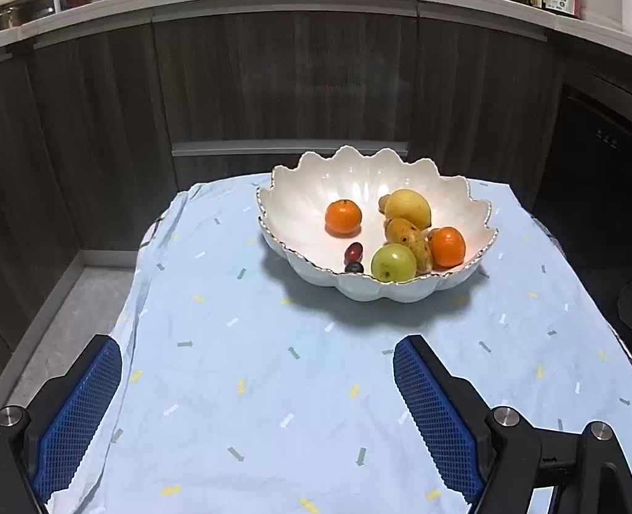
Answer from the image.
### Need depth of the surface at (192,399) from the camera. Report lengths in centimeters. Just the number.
29.0

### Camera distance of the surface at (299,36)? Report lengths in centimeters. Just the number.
70.8

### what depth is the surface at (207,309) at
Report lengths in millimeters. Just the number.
373

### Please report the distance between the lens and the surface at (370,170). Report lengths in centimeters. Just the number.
53.8

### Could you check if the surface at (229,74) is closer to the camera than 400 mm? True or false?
False.

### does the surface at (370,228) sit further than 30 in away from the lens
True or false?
False.

